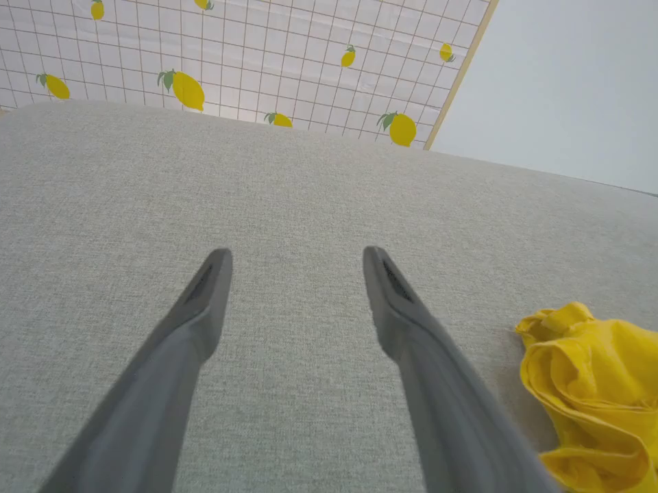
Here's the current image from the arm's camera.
Question: Estimate how far from the lens point 52,85 is.
Answer: 757 millimetres

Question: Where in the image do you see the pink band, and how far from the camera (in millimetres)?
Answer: no pink band visible

Question: What is the direct line distance between the garment at 622,390 and point 286,27?
Answer: 849 millimetres

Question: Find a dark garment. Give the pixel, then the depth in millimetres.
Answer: not visible

